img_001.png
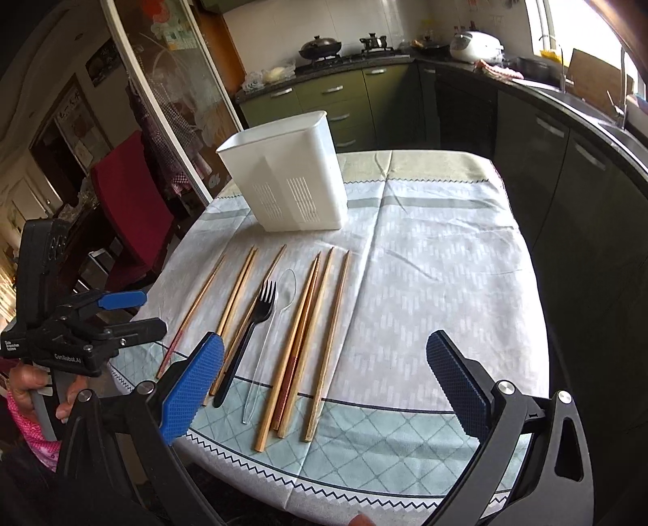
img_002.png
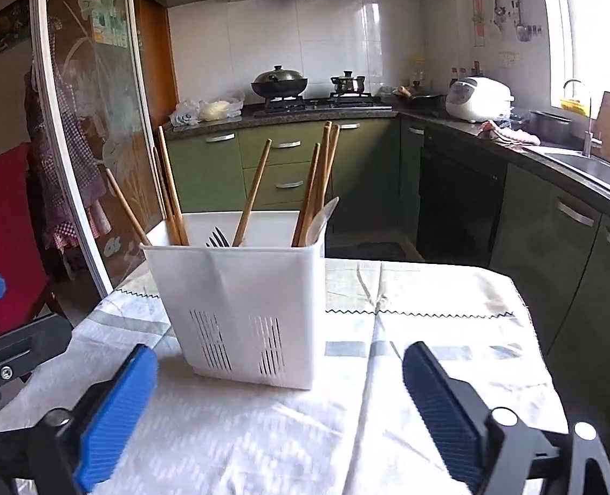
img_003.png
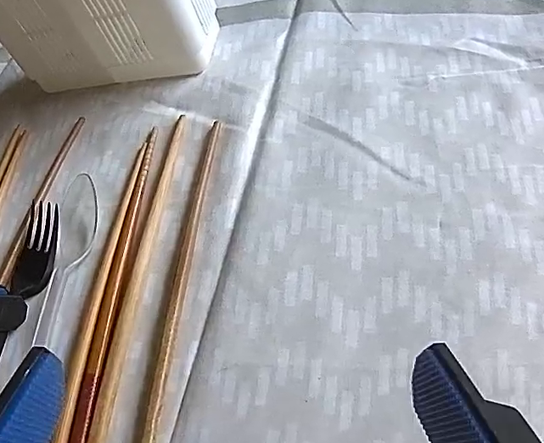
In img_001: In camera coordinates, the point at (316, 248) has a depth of 34.2cm.
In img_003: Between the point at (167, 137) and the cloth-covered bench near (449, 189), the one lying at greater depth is the point at (167, 137).
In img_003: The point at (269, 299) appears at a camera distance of 22.8cm.
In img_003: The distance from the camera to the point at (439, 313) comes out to 20.8cm.
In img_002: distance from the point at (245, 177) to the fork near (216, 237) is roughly 149.8cm
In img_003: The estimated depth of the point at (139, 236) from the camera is 26.2cm.
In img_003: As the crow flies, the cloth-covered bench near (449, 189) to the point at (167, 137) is 15.7cm.
